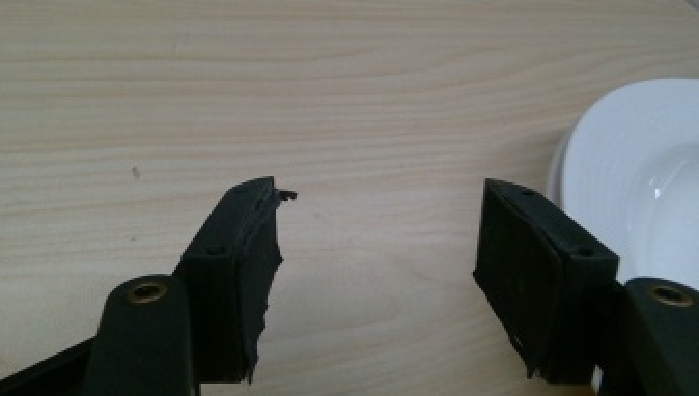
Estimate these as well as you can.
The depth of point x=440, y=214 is 18.7 cm.
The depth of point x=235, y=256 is 7.2 cm.
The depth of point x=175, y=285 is 6.9 cm.
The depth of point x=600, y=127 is 16.6 cm.
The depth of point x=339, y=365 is 14.4 cm.
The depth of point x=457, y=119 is 22.3 cm.
